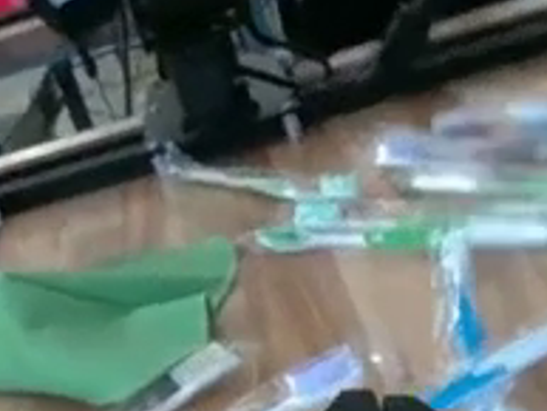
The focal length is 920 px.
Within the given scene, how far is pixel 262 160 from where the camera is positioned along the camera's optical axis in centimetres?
69.2

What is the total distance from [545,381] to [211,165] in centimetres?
39.1

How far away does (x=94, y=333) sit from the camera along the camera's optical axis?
47.3 centimetres

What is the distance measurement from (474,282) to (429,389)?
8.9 cm

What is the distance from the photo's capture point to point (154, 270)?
541mm

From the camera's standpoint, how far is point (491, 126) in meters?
0.620

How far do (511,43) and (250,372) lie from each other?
1.441ft

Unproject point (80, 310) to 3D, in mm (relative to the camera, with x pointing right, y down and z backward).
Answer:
(-103, 57, -494)

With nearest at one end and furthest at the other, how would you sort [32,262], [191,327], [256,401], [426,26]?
[256,401] → [191,327] → [32,262] → [426,26]

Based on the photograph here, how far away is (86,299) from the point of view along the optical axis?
506 mm

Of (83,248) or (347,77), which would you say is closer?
(83,248)

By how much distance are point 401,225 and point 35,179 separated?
34.5cm

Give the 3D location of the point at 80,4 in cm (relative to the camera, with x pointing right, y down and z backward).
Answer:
(-11.1, -11.5, -54.6)

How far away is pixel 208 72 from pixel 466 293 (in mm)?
350

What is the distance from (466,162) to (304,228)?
0.112 m

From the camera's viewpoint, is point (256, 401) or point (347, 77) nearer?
point (256, 401)

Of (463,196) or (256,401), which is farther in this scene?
(463,196)

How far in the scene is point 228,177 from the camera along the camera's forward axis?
66.8 centimetres

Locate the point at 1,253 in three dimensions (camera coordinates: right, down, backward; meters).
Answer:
(-0.194, 0.036, -0.662)

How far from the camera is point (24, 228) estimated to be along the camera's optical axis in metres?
0.699

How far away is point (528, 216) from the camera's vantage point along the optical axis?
48.9 centimetres

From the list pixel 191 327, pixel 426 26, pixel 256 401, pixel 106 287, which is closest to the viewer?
pixel 256 401

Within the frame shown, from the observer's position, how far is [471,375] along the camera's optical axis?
0.369 m
